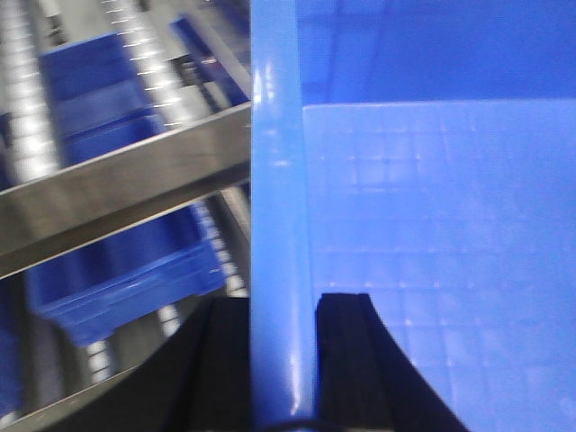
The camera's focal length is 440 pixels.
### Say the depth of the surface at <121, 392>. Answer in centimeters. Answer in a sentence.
From the viewpoint of this photo, the surface at <121, 392> is 7.6 centimeters away.

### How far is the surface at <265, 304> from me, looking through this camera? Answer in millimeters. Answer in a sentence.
The distance from the camera to the surface at <265, 304> is 102 millimeters.

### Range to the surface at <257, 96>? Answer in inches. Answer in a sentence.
The depth of the surface at <257, 96> is 6.2 inches.

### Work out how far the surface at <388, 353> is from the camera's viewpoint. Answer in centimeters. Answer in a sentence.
From where the picture was taken, the surface at <388, 353> is about 9.0 centimeters away.

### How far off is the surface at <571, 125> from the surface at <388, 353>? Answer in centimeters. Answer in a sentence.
Measured point to point, the surface at <388, 353> and the surface at <571, 125> are 30.3 centimeters apart.

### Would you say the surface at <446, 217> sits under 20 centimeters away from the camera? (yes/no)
No

